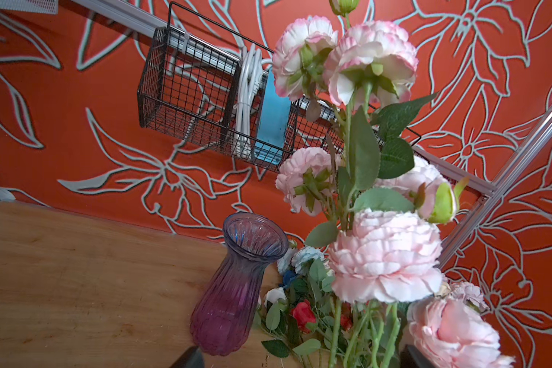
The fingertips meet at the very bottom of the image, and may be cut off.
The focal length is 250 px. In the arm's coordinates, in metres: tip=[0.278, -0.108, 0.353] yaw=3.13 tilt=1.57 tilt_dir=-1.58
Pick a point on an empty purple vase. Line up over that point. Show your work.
Empty purple vase: pixel (230, 294)
Going straight down, the gripper lands: below the image
Gap right in the image ≈ -0.019 m
Gap up in the image ≈ 0.229 m
Image right, in the arm's axes = (cos(yaw), sin(yaw)) = (cos(3.13), sin(3.13)) = (-1.000, 0.012)
Image up, in the arm's axes = (-sin(yaw), cos(yaw)) = (-0.012, -1.000)
Move = gap right * image right + gap up * image up = -0.019 * (-1.000, 0.012) + 0.229 * (-0.012, -1.000) = (0.016, -0.229) m
New position = tip + move = (0.278, -0.108) + (0.016, -0.229) = (0.294, -0.337) m
Length of the move = sqrt(0.016^2 + (-0.229)^2) = 0.230 m
Lined up already (within 0.02 m)? 0.230 >= 0.02, so no
